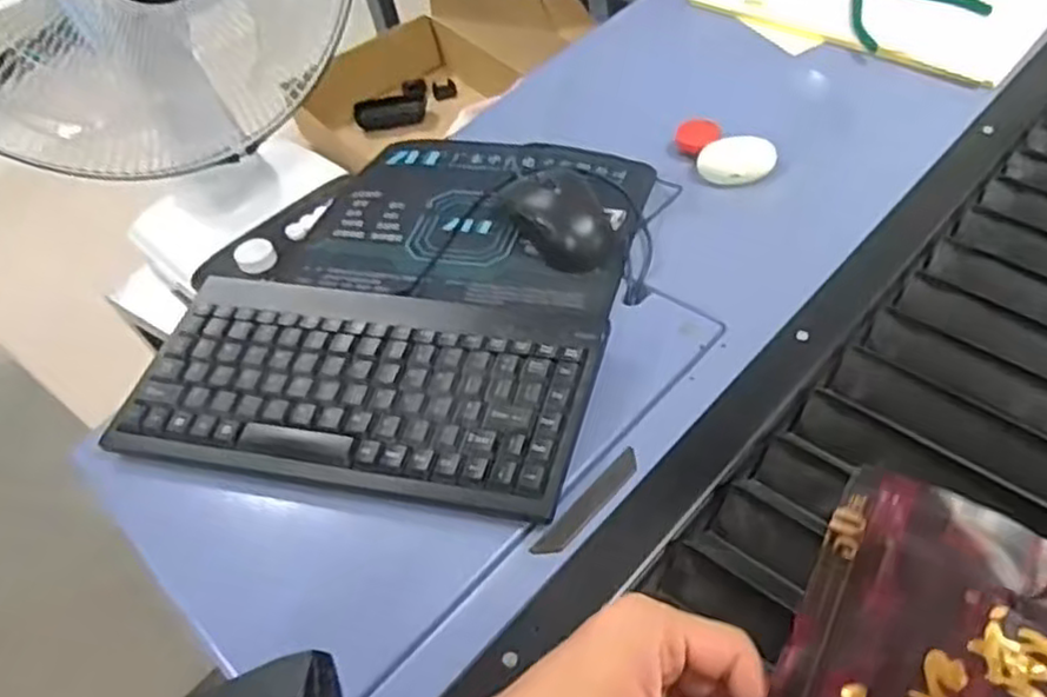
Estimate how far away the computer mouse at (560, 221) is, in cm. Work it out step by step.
Endpoints: (528, 175), (598, 268)
Actual size ≈ 8.7 cm
Size in pixels = sqrt((598 - 528)^2 + (268 - 175)^2) = 116 px
Focal length ≈ 800 px
Depth = focal length * actual size / size in pixels = 800 * 8.7 / 116 = 60.0 cm
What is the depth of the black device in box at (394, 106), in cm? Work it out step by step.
Endpoints: (353, 118), (427, 99)
Actual size ≈ 12.0 cm
Size in pixels = sqrt((427 - 353)^2 + (118 - 99)^2) = 76 px
Depth = focal length * actual size / size in pixels = 800 * 12.0 / 76 = 126.3 cm
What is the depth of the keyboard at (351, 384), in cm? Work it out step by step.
Endpoints: (157, 352), (581, 423)
Actual size ≈ 27.4 cm
Size in pixels = sqrt((581 - 157)^2 + (423 - 352)^2) = 430 px
Depth = focal length * actual size / size in pixels = 800 * 27.4 / 430 = 51.0 cm
